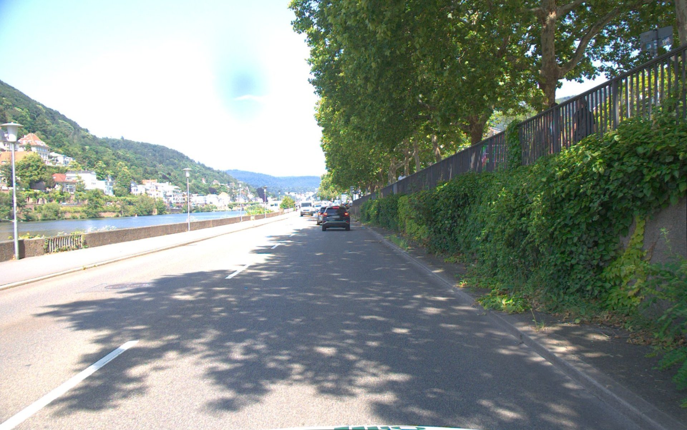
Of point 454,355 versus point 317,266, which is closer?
point 454,355

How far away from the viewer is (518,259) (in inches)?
356

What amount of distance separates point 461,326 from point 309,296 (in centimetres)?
318

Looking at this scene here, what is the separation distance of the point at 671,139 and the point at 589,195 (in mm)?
1455

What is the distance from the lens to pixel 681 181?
18.5ft

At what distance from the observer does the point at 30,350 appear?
6.50m

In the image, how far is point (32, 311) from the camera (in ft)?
29.9

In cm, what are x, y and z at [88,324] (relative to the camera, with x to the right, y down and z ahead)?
(-355, 145, 785)

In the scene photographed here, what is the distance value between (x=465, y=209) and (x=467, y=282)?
3.60 m

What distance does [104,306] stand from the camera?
923cm

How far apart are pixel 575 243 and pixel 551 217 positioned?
0.45m

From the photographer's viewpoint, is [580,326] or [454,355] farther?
[580,326]

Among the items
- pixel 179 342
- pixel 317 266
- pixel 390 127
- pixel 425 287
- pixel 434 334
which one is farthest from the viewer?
pixel 390 127

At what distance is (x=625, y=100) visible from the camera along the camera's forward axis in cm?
724

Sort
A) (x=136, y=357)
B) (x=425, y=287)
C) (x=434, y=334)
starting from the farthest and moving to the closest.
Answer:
(x=425, y=287) > (x=434, y=334) > (x=136, y=357)

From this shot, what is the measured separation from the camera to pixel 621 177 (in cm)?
591

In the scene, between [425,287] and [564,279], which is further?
[425,287]

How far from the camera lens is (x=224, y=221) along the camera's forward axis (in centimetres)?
5128

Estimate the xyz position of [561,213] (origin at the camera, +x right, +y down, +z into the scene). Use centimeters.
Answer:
(280, 2, 761)

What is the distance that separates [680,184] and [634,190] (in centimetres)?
45

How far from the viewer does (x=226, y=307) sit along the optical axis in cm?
877

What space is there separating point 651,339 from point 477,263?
23.7ft

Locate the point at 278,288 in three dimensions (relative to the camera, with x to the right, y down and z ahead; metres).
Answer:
(-1.33, 1.37, 10.86)
